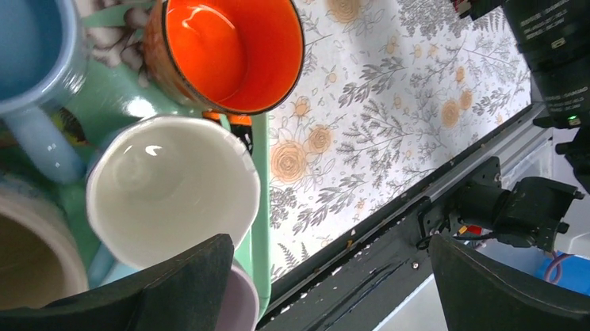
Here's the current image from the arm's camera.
**Question:** Consider two statements: the orange mug at (223, 45) is to the right of the blue mug at (43, 47), and the orange mug at (223, 45) is to the left of the blue mug at (43, 47). Which statement fails, the first claim or the second claim?
**Answer:** the second claim

**Question:** Placing cropped thumbnails of the orange mug at (223, 45) and the blue mug at (43, 47) side by side in their original left-to-right order, which would be at the left end, the orange mug at (223, 45) or the blue mug at (43, 47)?
**Answer:** the blue mug

